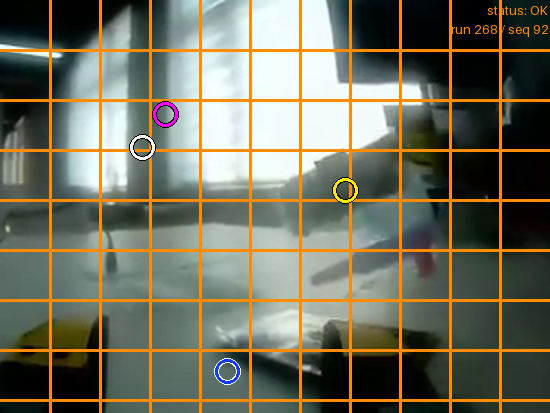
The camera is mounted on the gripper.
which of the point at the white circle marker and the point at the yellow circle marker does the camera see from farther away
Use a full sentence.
Of the point at the white circle marker and the point at the yellow circle marker, the more remote from the camera is the point at the white circle marker.

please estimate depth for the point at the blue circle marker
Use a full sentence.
From where the picture was taken, the point at the blue circle marker is about 10.3 in away.

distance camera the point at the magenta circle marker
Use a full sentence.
In this image, the depth of the point at the magenta circle marker is roughly 90.8 in.

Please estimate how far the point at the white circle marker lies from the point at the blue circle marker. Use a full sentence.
In the real scene, the point at the white circle marker and the point at the blue circle marker are separated by 99.4 in, point to point.

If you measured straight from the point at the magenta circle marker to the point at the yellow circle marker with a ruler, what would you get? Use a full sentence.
Taking depth into account, the point at the magenta circle marker and the point at the yellow circle marker are 87.4 in apart.

